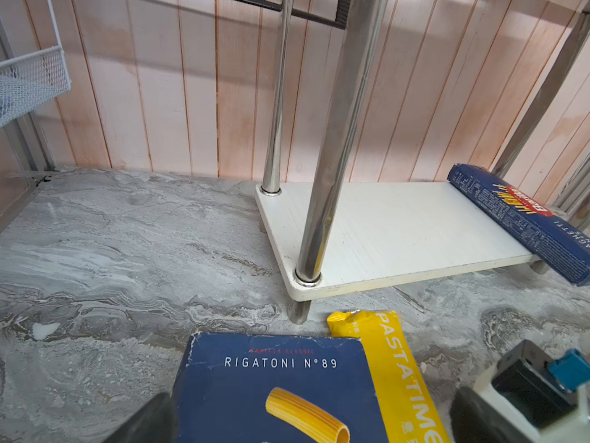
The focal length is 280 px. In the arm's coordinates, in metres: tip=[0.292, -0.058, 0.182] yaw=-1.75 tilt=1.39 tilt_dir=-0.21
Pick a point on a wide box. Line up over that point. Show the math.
Wide box: pixel (266, 403)
Spot straight below the gripper: below the image
Error right in the image ≈ -0.012 m
Error up in the image ≈ 0.050 m
Image right, in the arm's axes = (cos(yaw), sin(yaw)) = (cos(-1.75), sin(-1.75)) = (-0.178, -0.984)
Image up, in the arm's axes = (-sin(yaw), cos(yaw)) = (0.984, -0.178)
Move = error right × image right + error up × image up = -0.012 × (-0.178, -0.984) + 0.050 × (0.984, -0.178) = (0.051, 0.003) m
Goal = tip + move = (0.292, -0.058) + (0.051, 0.003) = (0.343, -0.055) m
Length of the move = √(0.051² + 0.003²) = 0.051 m
Already lined up (within 0.02 m)? 0.051 ≥ 0.02, so no
